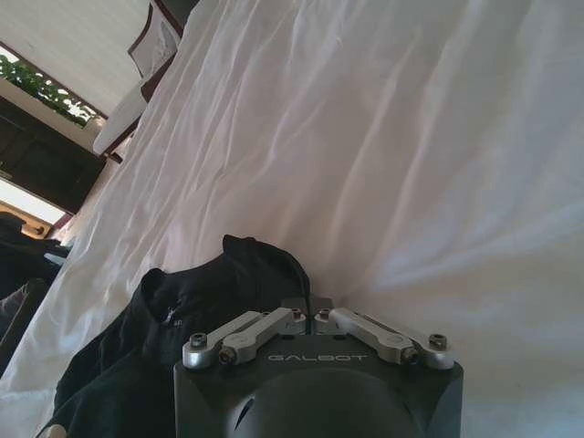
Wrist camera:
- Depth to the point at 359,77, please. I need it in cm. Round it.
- That's 34 cm.
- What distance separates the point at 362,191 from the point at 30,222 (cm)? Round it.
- About 494 cm.
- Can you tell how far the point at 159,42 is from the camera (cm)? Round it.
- 273 cm, roughly.
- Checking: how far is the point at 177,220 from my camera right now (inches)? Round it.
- It's 17 in away.
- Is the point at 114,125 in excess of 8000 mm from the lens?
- no
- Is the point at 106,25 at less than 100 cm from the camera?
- no
